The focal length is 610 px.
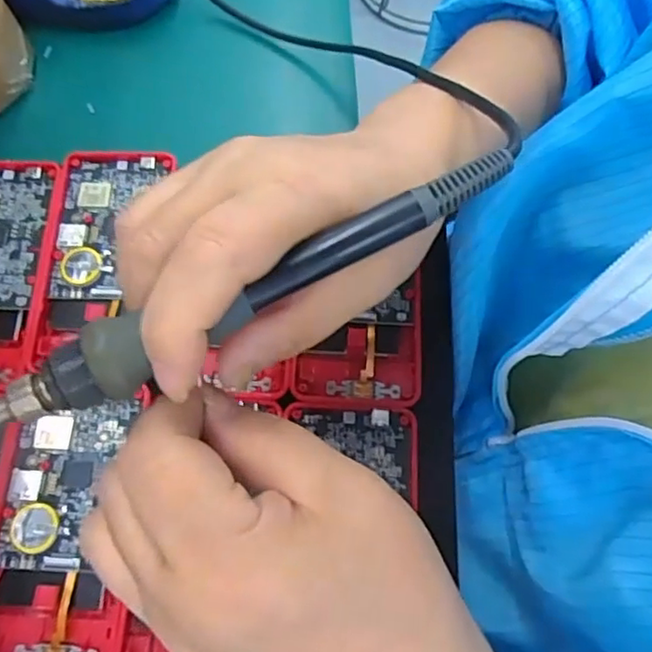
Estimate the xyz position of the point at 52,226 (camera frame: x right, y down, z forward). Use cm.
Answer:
(-14.4, -5.2, 31.5)

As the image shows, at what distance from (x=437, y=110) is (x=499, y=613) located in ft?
0.738

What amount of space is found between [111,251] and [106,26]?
0.166 m

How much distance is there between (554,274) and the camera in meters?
0.254

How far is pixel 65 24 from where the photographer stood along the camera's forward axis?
366mm

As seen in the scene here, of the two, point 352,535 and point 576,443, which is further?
point 576,443

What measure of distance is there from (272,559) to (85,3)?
350mm

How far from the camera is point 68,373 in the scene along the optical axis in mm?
169

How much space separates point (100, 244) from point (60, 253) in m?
0.020

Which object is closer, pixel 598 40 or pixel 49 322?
pixel 598 40

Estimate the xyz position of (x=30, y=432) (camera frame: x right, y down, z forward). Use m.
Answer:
(-0.139, 0.049, 0.290)

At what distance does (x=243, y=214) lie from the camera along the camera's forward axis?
0.521 feet

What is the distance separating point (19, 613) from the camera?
275 mm

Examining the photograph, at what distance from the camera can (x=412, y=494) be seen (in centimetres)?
28.3

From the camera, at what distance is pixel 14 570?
27.4cm

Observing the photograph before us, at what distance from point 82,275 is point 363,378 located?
0.493ft

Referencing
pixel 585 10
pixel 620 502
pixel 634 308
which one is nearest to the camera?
pixel 634 308

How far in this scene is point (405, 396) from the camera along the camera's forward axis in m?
0.294

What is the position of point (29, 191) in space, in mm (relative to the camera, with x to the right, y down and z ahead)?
(-161, -73, 322)

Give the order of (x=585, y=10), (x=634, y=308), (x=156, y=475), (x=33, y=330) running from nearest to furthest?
(x=156, y=475) < (x=634, y=308) < (x=585, y=10) < (x=33, y=330)

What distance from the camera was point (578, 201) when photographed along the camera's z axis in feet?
0.766

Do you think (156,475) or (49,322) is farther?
(49,322)

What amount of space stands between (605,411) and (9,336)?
0.901ft
